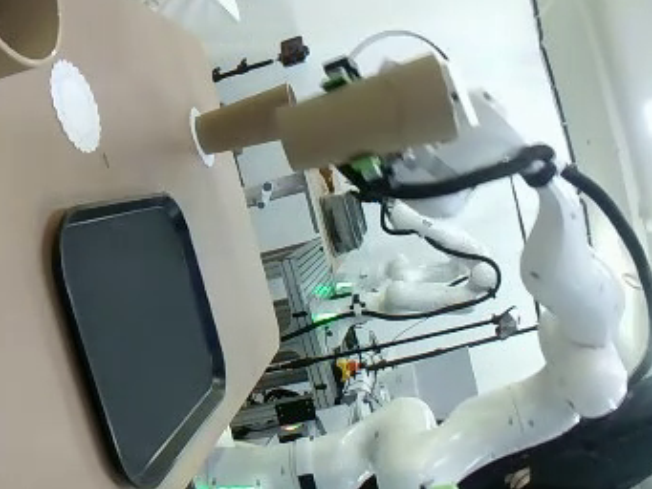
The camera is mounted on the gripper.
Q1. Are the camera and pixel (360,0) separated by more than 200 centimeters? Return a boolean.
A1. true

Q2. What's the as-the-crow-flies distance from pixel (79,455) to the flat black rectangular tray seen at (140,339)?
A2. about 18.0 centimeters

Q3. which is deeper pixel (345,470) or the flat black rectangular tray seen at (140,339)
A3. pixel (345,470)

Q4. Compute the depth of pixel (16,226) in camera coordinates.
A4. about 48.8 centimeters

